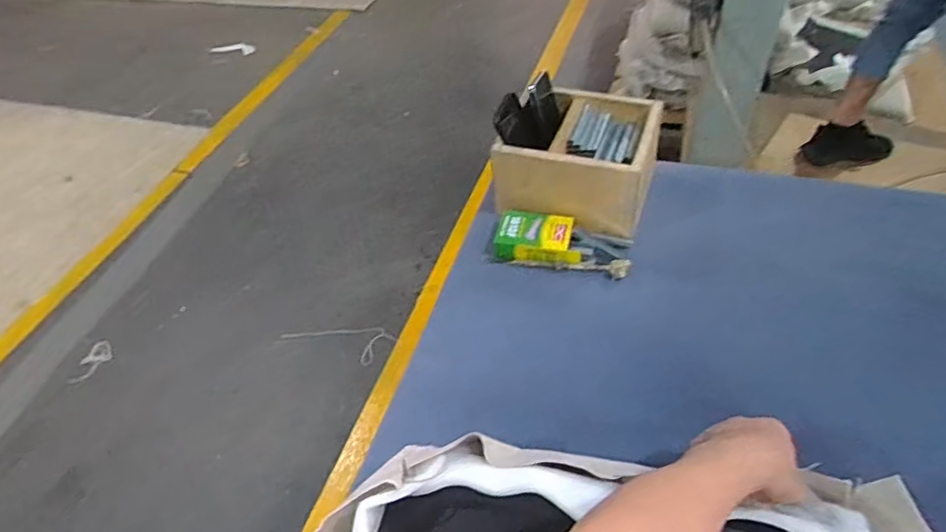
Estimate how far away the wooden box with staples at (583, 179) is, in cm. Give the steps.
Edges: (491, 148), (654, 171)
Physical span: about 26.1 cm
Span in the image = sqrt((654 - 491)^2 + (171 - 148)^2) = 165 px
Focal length: about 590 px
Depth = focal length * physical span / span in the image = 590 * 26.1 / 165 = 93.3 cm
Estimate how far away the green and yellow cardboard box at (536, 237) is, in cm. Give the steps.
Edges: (492, 252), (580, 255)
Physical span: about 13.3 cm
Span in the image = sqrt((580 - 492)^2 + (255 - 252)^2) = 88 px
Depth = focal length * physical span / span in the image = 590 * 13.3 / 88 = 89.2 cm
